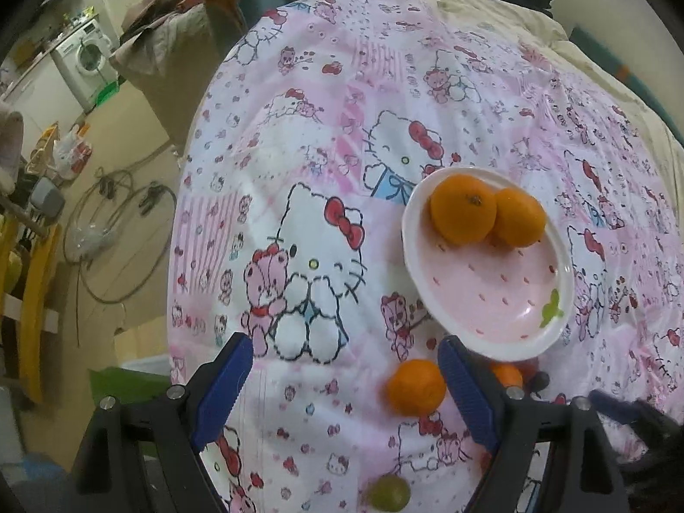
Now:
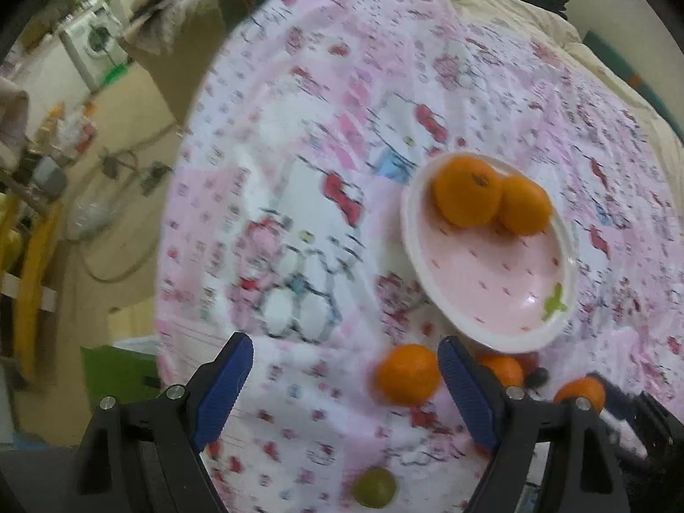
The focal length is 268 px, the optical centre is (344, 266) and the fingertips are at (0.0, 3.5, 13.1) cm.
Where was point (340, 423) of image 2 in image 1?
[353, 435]
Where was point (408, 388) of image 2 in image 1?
[415, 399]
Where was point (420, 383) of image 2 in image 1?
[427, 394]
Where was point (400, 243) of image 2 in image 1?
[402, 264]
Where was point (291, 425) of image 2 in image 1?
[308, 441]
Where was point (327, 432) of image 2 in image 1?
[342, 444]
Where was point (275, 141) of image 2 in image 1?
[275, 167]
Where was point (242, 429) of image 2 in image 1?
[262, 447]
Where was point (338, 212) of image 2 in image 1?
[340, 237]
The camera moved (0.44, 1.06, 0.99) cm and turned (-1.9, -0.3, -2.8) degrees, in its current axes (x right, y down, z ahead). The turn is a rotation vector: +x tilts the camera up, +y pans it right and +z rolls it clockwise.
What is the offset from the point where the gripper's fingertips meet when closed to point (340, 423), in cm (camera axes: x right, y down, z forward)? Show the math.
Same point in image 1: (353, 435)
Lens distortion: too large to triangulate
Depth by eye ≈ 15.7 cm
Right of the camera ≈ -0.3 cm
Down from the camera ≈ 10.5 cm
From the fingertips = (right, down, depth) − fingertips = (-0.3, 10.5, 15.7) − (0.0, 3.5, 13.1) = (-0.3, 7.0, 2.6) cm
Between the fingers? no
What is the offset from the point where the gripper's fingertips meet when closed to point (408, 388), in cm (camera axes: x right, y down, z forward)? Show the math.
Same point in image 1: (415, 399)
Lens distortion: too large to triangulate
Depth by eye ≈ 15.3 cm
Right of the camera ≈ 4.0 cm
Down from the camera ≈ 7.7 cm
From the fingertips = (right, down, depth) − fingertips = (4.0, 7.7, 15.3) − (0.0, 3.5, 13.1) = (4.0, 4.2, 2.2) cm
Between the fingers? no
